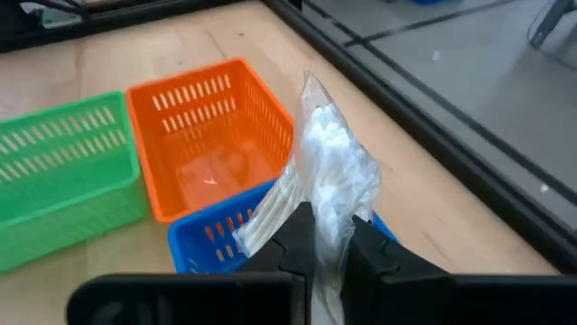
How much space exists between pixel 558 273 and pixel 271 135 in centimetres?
23.5

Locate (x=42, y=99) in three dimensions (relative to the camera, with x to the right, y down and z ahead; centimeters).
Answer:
(-29.1, -7.7, 34.3)

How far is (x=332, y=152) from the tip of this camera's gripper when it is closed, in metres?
0.024

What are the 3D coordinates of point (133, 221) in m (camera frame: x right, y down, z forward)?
(-0.124, 0.045, 0.234)

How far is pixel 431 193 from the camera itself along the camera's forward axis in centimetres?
24.7

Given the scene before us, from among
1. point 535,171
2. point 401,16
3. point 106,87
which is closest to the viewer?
point 106,87

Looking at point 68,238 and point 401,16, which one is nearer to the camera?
point 68,238

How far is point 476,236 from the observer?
0.222 m

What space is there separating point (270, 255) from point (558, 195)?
159.7cm

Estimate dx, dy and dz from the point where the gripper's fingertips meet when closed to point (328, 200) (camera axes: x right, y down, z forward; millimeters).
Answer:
(3, -6, -10)

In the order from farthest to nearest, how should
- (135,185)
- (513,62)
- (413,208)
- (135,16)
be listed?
(513,62) → (135,16) → (413,208) → (135,185)

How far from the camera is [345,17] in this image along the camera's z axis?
7.354ft

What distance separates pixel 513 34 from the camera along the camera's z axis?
2065 millimetres

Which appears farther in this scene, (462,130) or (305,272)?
(462,130)

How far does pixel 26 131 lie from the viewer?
24.1 centimetres

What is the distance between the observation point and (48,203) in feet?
0.814

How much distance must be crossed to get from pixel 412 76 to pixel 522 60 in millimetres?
773

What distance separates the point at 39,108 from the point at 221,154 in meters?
0.234

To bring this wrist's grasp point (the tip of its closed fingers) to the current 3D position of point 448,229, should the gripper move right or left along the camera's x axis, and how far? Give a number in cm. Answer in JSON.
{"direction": "right", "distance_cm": 11.2}

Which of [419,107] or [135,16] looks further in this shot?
[135,16]

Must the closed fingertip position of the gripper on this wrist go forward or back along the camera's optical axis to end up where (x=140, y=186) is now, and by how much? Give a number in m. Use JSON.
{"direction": "forward", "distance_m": 0.093}

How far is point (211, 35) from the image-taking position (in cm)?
43.5

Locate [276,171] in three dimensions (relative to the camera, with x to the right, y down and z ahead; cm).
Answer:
(-1.1, 0.5, 26.0)

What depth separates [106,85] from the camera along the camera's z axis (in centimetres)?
35.8

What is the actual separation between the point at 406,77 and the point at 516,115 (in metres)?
0.602

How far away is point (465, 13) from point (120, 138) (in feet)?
9.175

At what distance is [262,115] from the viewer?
0.884ft
